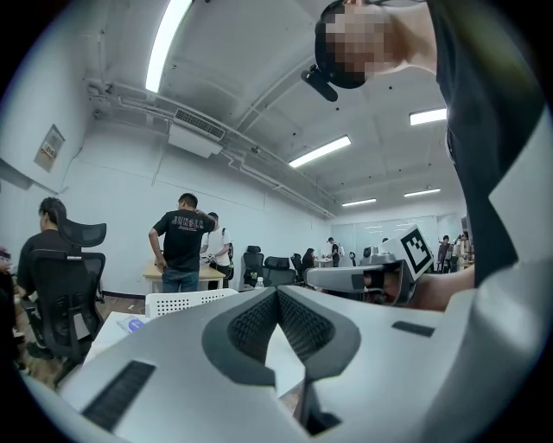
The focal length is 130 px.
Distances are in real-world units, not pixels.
(1) How far from the spot at (x=162, y=180) is the spot at (x=289, y=137)?
Solution: approx. 2.83m
(2) Quick one: the spot at (x=187, y=244) or the spot at (x=289, y=137), which is farther out from the camera?
Solution: the spot at (x=289, y=137)
(3) So how far away from us is the spot at (x=162, y=180) in this picture?
Solution: approx. 1.93m
(4) I'm checking: the spot at (x=243, y=161) further than 1m from the camera? Return a boolean.
Solution: true
